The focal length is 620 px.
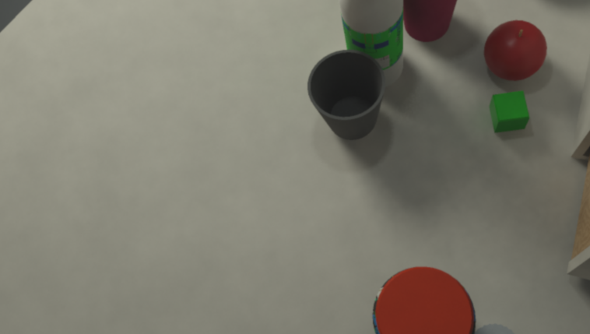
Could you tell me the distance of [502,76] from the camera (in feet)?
2.100

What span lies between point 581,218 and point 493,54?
0.608ft

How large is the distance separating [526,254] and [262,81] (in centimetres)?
34.2

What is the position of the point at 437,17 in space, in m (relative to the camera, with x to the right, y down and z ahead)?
(0.149, -0.156, 0.642)

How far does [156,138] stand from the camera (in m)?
0.712

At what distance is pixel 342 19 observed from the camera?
0.592 meters

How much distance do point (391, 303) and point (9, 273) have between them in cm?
43.4

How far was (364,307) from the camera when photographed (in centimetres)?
60.9

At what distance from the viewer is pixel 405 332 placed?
0.489 meters

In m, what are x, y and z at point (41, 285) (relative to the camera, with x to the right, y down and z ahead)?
(-0.274, 0.128, 0.674)

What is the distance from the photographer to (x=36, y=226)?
69.9cm

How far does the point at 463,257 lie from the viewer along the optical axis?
0.609 meters

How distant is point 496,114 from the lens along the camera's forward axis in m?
0.625

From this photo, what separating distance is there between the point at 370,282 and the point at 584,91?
0.297m

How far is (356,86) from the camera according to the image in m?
0.666

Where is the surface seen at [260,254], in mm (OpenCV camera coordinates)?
(-36, 91, 645)
